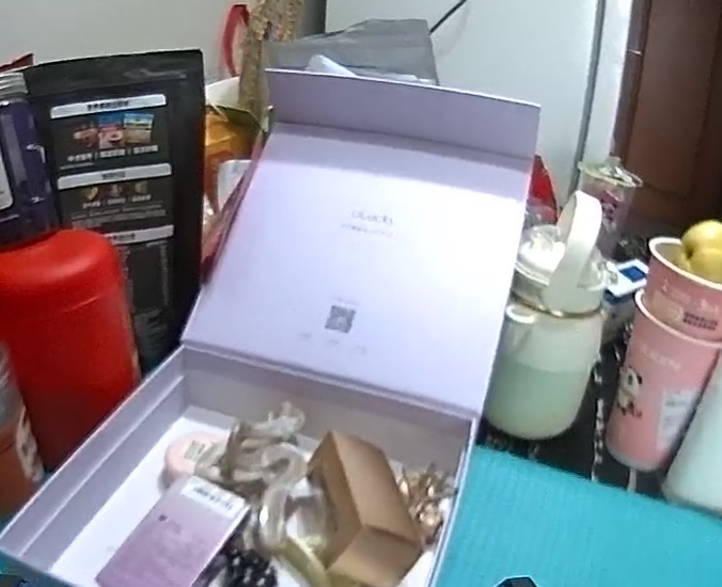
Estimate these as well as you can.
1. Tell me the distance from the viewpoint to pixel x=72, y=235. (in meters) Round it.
The depth is 0.42 m.
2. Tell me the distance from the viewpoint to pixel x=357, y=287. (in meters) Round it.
The depth is 0.48 m.
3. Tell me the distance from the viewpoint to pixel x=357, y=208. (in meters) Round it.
The depth is 0.51 m.
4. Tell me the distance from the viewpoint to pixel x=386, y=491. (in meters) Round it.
The depth is 0.37 m.
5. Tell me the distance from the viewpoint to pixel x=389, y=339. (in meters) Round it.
The depth is 0.46 m.
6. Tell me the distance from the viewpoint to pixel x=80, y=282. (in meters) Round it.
The depth is 0.38 m.
